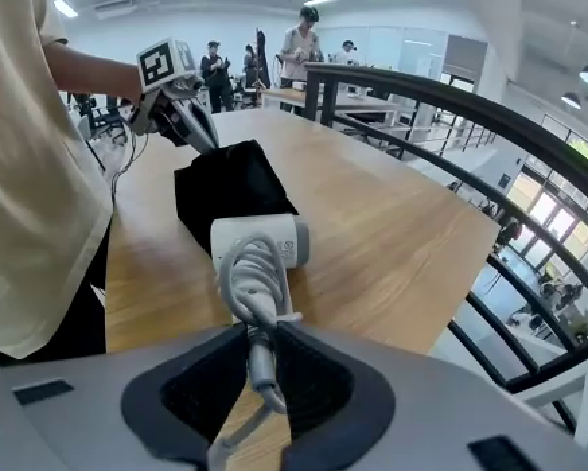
- If I'm looking through this camera, how far away is point column 148, row 300? No need to be exact. Write numbers in words.
- twenty-two centimetres
- If I'm looking through this camera, how far away is point column 411, row 311? No need to be exact. Write numbers in words.
- twenty-five centimetres
- If I'm looking through this camera, how far away is point column 132, row 241? No need to be exact. Write numbers in words.
- twenty-eight centimetres
- If I'm looking through this camera, how far away is point column 193, row 261? No need to be exact. Write numbers in words.
- twenty-seven centimetres
- If I'm looking through this camera, how far away is point column 419, row 190? No need to be exact. Write numbers in words.
- forty-nine centimetres
